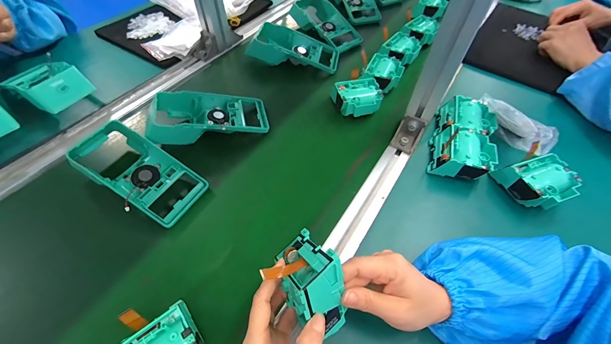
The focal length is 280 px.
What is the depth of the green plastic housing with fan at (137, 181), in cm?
38.4
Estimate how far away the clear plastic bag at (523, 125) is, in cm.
45.9
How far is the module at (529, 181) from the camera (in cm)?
37.7
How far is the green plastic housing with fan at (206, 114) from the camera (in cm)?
44.7
